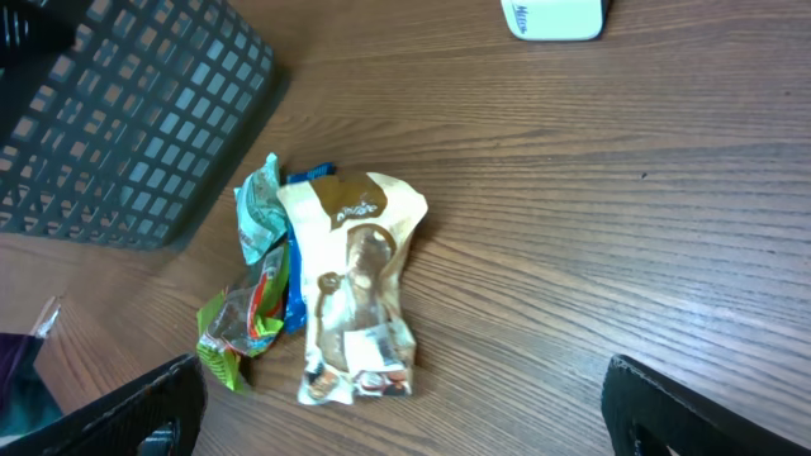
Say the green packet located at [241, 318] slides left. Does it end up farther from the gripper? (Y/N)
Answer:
Y
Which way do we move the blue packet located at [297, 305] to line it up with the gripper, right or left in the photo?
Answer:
right
